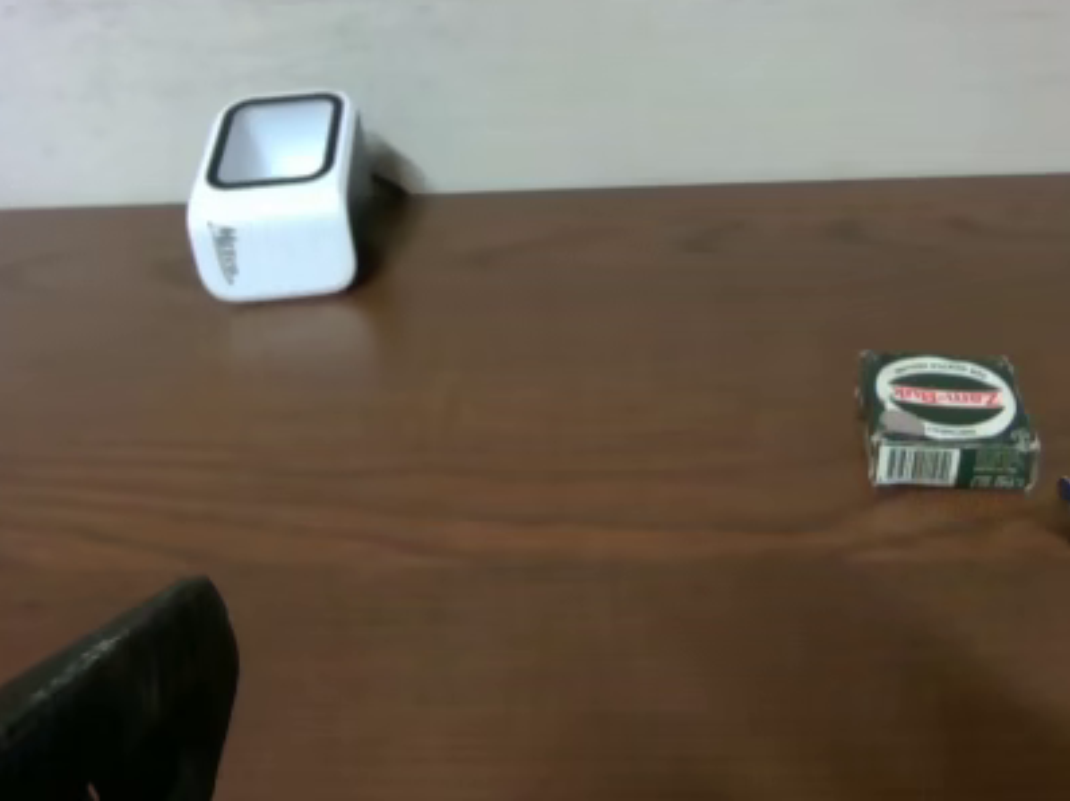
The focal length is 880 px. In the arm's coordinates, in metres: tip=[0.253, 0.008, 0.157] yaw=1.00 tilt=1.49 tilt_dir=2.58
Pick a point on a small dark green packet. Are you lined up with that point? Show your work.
Small dark green packet: at (947, 434)
Going straight down, the gripper lands: below the image
Offset right in the image ~ 0.109 m
Offset up in the image ~ 0.209 m
Image right, in the arm's axes = (cos(yaw), sin(yaw)) = (cos(1.00), sin(1.00)) = (0.540, 0.841)
Image up, in the arm's axes = (-sin(yaw), cos(yaw)) = (-0.841, 0.540)
Move = offset right * image right + offset up * image up = 0.109 * (0.540, 0.841) + 0.209 * (-0.841, 0.540) = (-0.117, 0.205) m
Target = tip + move = (0.253, 0.008) + (-0.117, 0.205) = (0.136, 0.213) m
Length of the move = sqrt((-0.117)**2 + 0.205**2) = 0.236 m
Lined up (within 0.02 m)? 0.236 >= 0.02, so no
